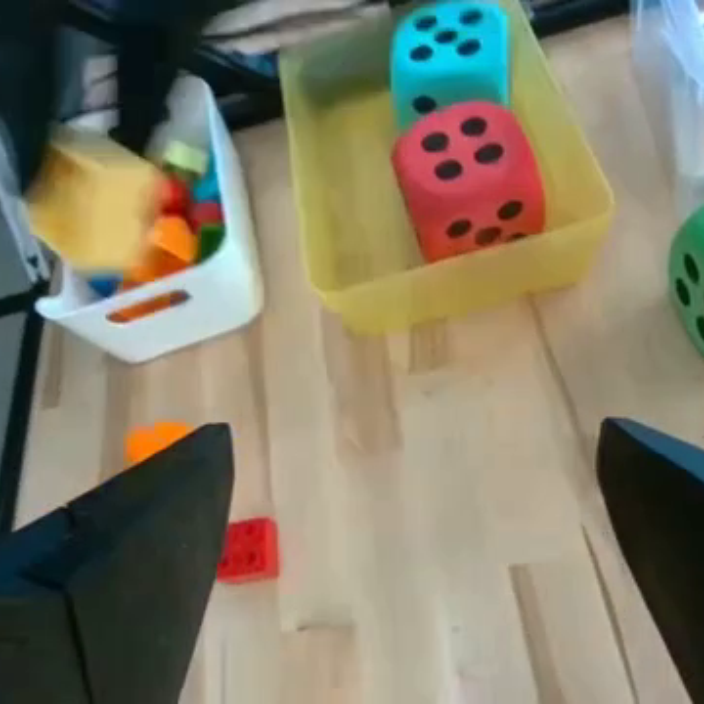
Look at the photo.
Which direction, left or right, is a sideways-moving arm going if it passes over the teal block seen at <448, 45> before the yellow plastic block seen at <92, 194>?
left
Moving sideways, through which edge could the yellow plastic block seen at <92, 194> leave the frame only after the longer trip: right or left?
right
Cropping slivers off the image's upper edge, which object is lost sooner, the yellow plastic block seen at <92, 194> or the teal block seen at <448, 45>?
the teal block
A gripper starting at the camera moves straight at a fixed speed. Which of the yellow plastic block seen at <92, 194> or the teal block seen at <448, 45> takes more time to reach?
the teal block
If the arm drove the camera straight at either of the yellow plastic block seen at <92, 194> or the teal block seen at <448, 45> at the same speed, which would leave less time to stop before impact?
the yellow plastic block
